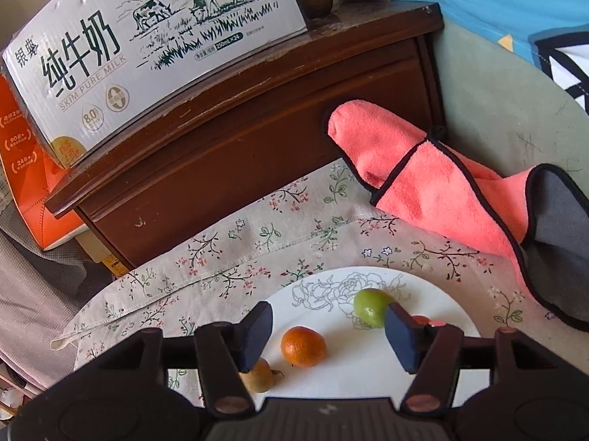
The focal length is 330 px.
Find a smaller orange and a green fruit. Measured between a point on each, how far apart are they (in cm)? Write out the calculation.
Smaller orange: pixel (303, 347), depth: about 21.5 cm
Green fruit: pixel (371, 302), depth: about 22.8 cm
Offset in the image plane: about 5.6 cm
Depth offset = 22.8 - 21.5 = 1.3 cm
Straight-line distance = sqrt(offset in the image plane^2 + depth offset^2) = sqrt(5.6^2 + 1.3^2) = 5.7 cm
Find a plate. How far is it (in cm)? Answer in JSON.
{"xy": [361, 365], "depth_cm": 21.9}
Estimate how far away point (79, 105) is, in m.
0.277
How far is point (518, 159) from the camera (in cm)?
25.9
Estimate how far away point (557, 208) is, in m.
0.210
